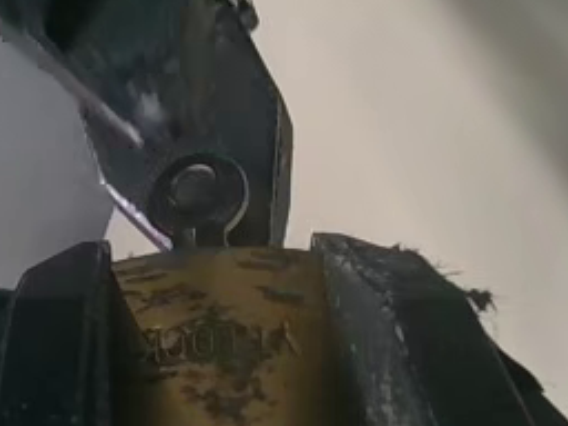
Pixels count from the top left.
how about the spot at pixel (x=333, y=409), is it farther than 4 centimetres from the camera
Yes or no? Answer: yes
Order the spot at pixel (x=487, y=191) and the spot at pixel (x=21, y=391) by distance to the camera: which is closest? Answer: the spot at pixel (x=21, y=391)
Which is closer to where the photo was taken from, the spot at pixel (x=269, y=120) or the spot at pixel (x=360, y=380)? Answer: the spot at pixel (x=360, y=380)
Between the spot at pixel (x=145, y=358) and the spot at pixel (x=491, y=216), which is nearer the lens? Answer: the spot at pixel (x=145, y=358)
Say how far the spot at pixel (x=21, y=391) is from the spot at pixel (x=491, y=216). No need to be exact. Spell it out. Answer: twenty-one centimetres
